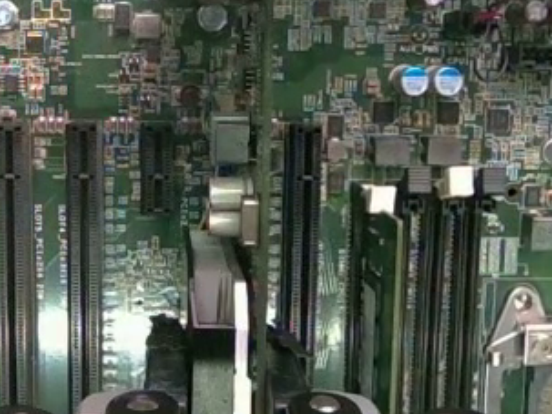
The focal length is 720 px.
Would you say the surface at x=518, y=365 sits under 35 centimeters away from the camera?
yes

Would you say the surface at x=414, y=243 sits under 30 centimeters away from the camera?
yes

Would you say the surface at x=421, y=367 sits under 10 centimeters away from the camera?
no

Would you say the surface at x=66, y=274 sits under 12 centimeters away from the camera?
no

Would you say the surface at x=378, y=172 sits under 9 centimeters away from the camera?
no

